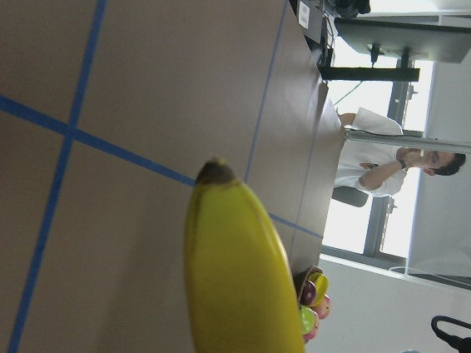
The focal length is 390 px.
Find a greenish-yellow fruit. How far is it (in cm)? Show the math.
Pixel: (240, 292)
Endpoints: (185, 281), (288, 266)
Span in pixels = sqrt((288 - 185)^2 + (281 - 266)^2) = 104 px
True span: about 3.5 cm
Depth = focal length * true span / span in pixels = 390 * 3.5 / 104 = 13.1 cm
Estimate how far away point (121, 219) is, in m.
0.415
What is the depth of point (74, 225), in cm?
35.7
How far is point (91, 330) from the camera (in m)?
0.401
